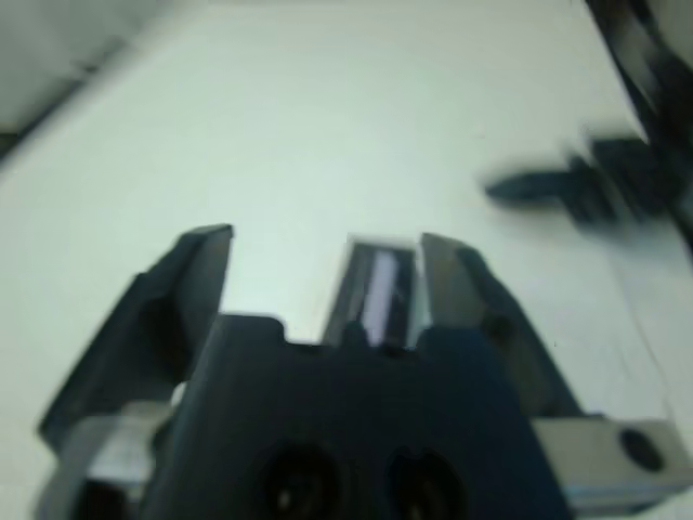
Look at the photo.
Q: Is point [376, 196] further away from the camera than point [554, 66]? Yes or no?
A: No
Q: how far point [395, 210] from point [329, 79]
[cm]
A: 28.8 centimetres
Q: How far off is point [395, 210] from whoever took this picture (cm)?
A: 30.9 centimetres
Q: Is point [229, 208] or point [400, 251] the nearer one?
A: Point [400, 251]
